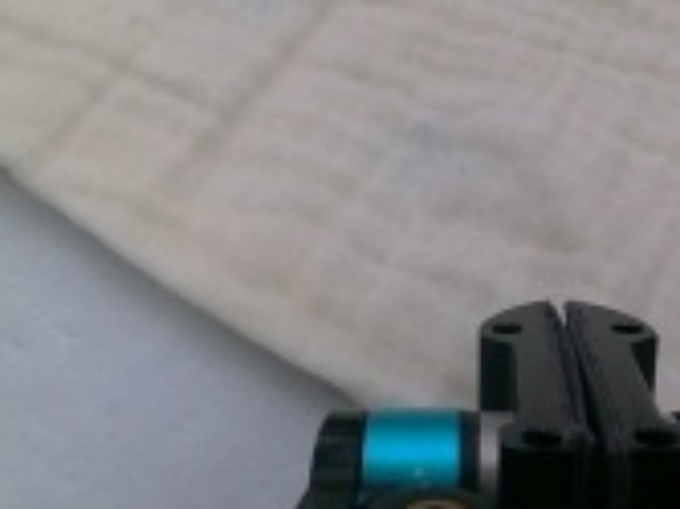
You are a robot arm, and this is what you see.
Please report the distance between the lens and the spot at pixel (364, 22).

Approximately 16.1 cm

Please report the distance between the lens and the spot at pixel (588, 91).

Approximately 14.6 cm

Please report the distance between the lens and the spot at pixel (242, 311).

Approximately 13.0 cm

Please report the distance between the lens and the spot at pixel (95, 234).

Approximately 14.1 cm

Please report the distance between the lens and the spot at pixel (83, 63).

Approximately 16.3 cm

